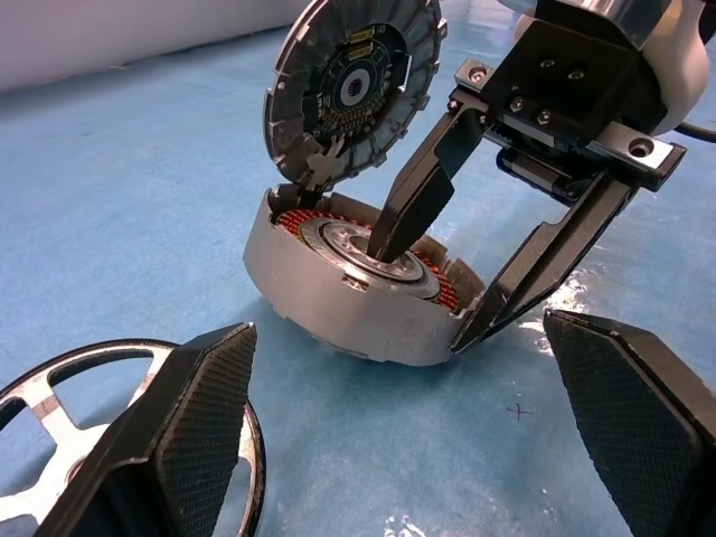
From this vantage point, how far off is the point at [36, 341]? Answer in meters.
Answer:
0.202 meters
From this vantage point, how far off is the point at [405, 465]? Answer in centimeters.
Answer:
16.2 centimeters
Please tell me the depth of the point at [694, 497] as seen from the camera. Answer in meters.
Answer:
0.061 meters
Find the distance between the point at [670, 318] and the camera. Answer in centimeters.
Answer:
22.6 centimeters
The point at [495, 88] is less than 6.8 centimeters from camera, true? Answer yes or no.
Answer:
no
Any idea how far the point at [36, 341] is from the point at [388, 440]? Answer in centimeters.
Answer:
16.6 centimeters
